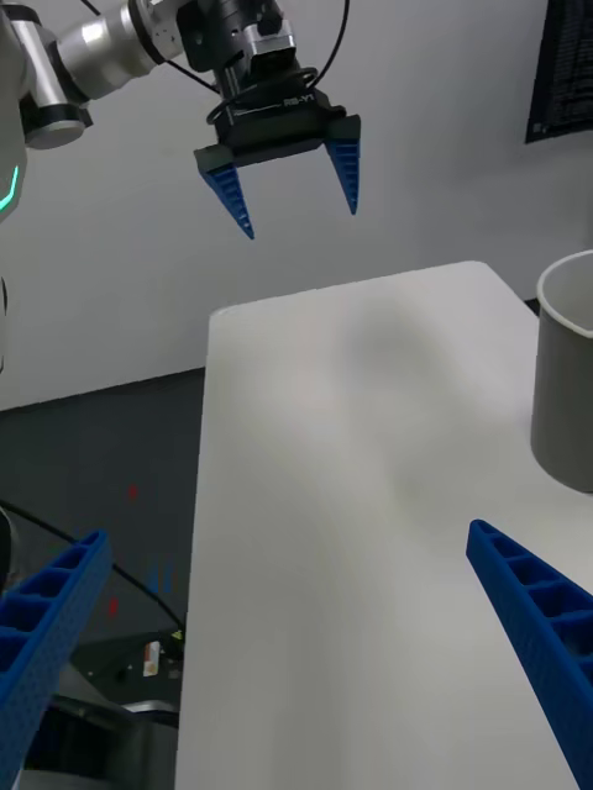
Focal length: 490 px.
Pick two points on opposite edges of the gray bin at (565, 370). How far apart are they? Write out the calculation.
Real size ~ 26.5 cm
Edge pixels: (562, 259), (562, 483)
Size in the image = 483 - 259 = 224 px
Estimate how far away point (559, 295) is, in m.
0.56
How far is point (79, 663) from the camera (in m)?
1.06
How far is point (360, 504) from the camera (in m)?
0.61
